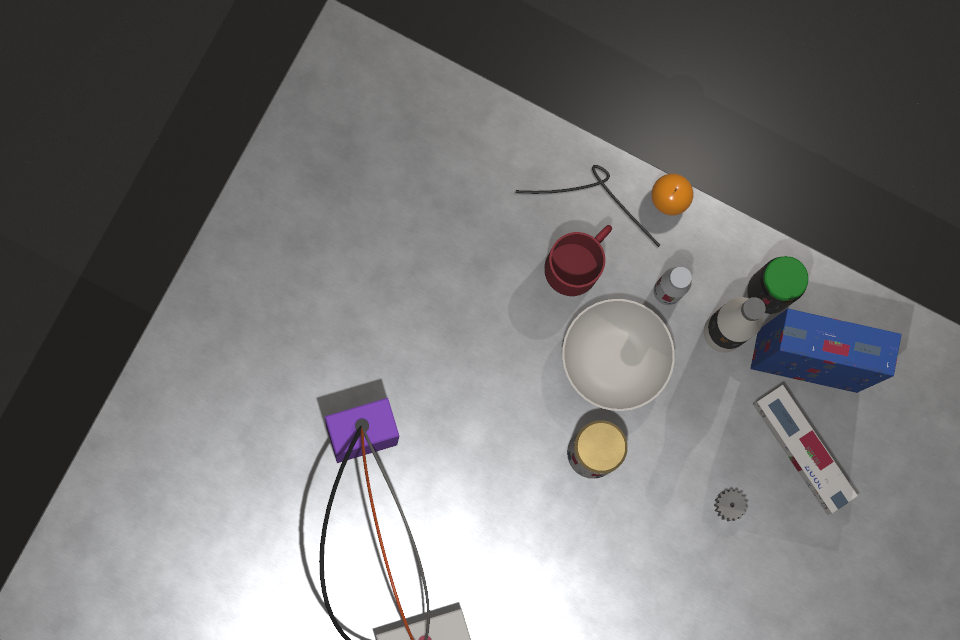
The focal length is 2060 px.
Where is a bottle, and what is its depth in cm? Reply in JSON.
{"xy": [734, 323], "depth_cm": 283.3}
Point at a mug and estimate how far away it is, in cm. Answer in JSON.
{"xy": [576, 262], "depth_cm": 299.9}
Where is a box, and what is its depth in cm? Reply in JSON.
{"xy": [805, 450], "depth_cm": 294.9}
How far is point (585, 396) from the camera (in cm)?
293.3
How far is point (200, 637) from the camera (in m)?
2.894
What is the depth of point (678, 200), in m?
2.970
